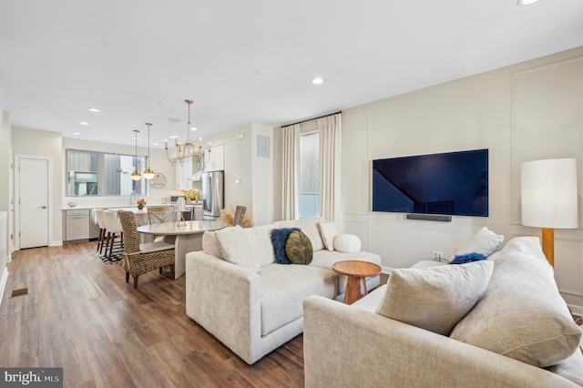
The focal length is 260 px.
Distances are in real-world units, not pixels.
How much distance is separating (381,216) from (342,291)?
1.67m

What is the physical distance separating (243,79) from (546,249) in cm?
371

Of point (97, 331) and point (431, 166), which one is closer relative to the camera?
point (97, 331)

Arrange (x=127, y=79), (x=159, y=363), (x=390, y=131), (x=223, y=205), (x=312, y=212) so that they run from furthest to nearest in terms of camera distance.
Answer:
(x=223, y=205)
(x=312, y=212)
(x=390, y=131)
(x=127, y=79)
(x=159, y=363)

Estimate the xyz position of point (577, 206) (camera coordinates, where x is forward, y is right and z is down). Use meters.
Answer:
(2.34, 2.59, 0.11)

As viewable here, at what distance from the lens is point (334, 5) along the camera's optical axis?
200cm

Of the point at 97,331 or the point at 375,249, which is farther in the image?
the point at 375,249

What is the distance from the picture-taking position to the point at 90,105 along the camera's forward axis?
4.16 metres

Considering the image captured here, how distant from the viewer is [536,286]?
1.05 meters

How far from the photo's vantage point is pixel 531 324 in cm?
84

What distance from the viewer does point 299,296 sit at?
7.27ft

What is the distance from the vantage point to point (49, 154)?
5898mm

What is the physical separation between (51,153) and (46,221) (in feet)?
5.16

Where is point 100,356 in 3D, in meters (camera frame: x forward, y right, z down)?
(2.01, -1.49, 1.27)

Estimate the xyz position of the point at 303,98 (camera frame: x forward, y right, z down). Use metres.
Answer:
(3.94, 0.19, -1.45)

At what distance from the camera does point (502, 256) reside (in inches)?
68.7

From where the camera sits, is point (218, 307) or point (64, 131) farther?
point (64, 131)

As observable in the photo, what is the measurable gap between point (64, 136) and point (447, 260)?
8574mm

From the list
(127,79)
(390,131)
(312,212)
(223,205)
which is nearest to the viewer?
(127,79)

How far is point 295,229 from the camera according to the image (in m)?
3.11

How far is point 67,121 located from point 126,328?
475 centimetres

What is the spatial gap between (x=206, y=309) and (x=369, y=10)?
2.85 metres

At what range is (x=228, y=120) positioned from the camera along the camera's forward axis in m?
5.12
